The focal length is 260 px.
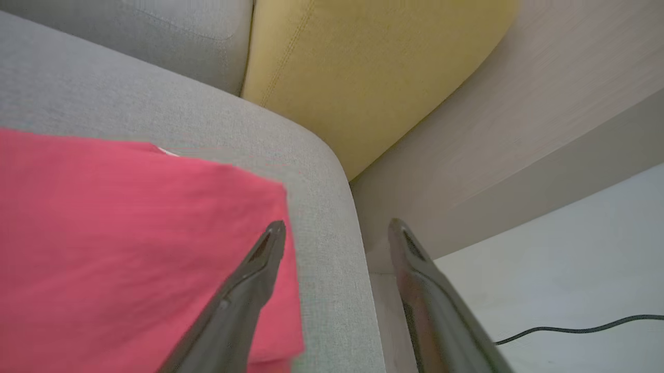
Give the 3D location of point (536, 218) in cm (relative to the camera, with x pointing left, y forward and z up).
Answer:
(-42.9, 52.7, -2.4)

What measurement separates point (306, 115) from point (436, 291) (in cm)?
41.3

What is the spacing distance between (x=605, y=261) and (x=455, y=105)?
15.30 inches

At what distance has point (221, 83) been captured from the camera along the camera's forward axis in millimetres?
449

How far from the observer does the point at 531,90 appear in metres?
0.35

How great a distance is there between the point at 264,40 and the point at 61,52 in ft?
0.84

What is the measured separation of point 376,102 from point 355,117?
0.04 m

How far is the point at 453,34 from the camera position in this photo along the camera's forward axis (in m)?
0.35

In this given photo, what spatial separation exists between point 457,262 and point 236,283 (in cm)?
69.1

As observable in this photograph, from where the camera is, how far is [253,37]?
1.487 ft

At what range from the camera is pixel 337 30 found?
13.06 inches

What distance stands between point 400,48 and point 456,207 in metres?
0.27

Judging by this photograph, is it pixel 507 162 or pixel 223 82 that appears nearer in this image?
pixel 507 162

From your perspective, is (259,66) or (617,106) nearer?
(617,106)

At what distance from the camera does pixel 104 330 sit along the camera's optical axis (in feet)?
0.35

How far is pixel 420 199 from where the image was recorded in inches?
19.24

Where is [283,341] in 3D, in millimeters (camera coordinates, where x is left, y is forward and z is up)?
(31, 159, -84)

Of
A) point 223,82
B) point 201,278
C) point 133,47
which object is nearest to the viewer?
point 201,278

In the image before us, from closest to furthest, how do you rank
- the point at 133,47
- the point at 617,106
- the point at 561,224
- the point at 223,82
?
the point at 617,106 < the point at 133,47 < the point at 223,82 < the point at 561,224

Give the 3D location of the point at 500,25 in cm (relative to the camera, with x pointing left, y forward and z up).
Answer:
(-24.2, 35.6, 26.2)

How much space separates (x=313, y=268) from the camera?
268 mm

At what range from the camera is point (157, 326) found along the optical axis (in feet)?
0.39
